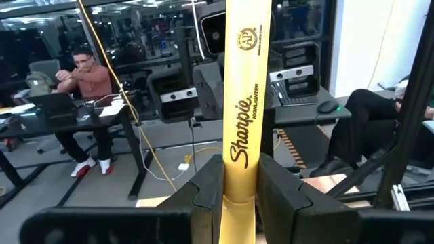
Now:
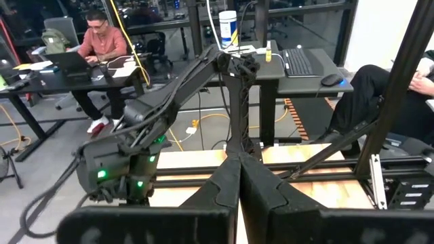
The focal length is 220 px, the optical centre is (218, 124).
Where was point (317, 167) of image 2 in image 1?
hidden
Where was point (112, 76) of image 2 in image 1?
[99, 116]
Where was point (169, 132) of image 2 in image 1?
[160, 170]
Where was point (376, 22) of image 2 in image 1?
[354, 51]
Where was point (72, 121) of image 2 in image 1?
[55, 165]
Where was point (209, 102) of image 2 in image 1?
[203, 136]
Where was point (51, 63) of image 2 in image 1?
[33, 105]
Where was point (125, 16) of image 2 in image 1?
[113, 57]
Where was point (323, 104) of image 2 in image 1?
[317, 132]
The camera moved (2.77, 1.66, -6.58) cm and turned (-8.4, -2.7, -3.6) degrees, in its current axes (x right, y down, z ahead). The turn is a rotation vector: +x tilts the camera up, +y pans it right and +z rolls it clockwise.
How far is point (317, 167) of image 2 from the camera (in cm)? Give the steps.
Same point in image 1: hidden, so can't triangulate
Depth: about 72.2 cm
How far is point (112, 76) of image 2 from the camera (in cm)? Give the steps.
Same point in image 1: (99, 116)
Lens distortion: small
Corrected for the turn = (99, 116) rotated by (8.4, 2.7, 3.6) degrees = (112, 77)
Disparity in y = 77 - 76 = 1 px, too small to triangulate
Depth: about 180.4 cm
